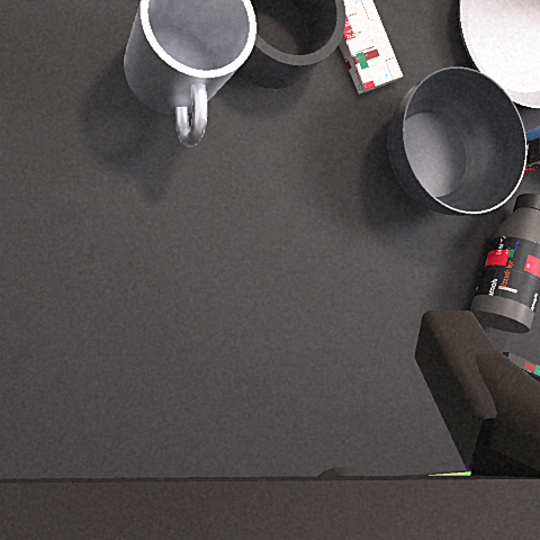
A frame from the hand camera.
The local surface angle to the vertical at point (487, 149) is 36 degrees.
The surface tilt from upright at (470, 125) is 43 degrees.
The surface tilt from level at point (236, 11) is 90 degrees.
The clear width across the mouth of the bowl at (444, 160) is 12 centimetres.
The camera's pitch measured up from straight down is 23 degrees.
